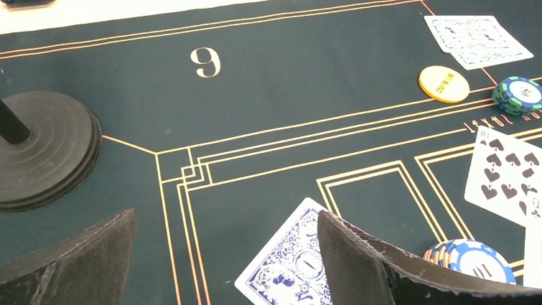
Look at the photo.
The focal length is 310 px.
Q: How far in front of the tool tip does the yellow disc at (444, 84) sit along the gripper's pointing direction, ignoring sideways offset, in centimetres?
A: The forward distance from the fingertips along the gripper's pointing direction to the yellow disc at (444, 84) is 18.5 cm.
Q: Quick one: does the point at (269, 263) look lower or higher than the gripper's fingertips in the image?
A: In the image, the point at (269, 263) appears lower than the gripper's fingertips.
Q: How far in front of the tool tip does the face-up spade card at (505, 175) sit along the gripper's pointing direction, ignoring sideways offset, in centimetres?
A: The forward distance from the fingertips along the gripper's pointing direction to the face-up spade card at (505, 175) is 8.6 cm.
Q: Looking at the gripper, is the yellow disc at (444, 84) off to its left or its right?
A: To center on the yellow disc at (444, 84), the arm must translate right.
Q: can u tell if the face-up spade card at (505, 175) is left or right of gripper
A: Relative to my fingers, the face-up spade card at (505, 175) is on my right.
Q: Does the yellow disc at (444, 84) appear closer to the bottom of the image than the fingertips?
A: No.
